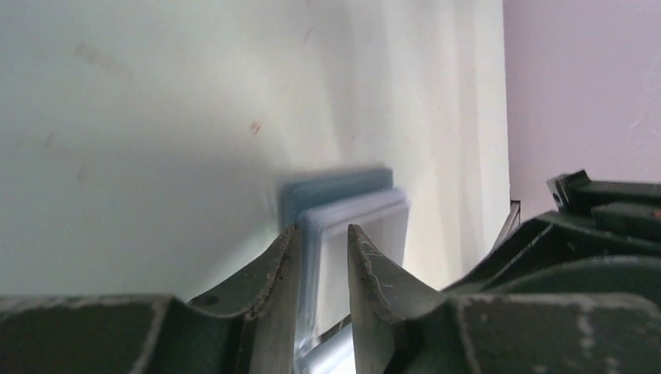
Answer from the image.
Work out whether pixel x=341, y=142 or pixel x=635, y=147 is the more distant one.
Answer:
Pixel x=635, y=147
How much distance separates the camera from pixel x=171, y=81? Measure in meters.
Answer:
About 0.115 m
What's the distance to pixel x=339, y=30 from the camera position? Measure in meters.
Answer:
About 0.190 m
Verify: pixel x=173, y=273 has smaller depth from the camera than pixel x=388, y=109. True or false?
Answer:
True
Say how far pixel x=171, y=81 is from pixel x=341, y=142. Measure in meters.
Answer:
About 0.099 m
